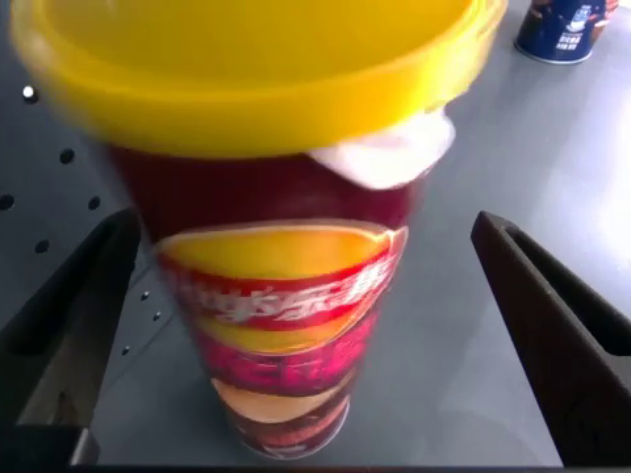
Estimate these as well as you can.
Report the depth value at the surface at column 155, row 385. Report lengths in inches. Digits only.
9.4
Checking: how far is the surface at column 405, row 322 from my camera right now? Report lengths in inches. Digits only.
10.1
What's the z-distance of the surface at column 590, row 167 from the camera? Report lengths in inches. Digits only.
13.2
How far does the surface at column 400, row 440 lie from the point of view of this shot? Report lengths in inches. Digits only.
8.5
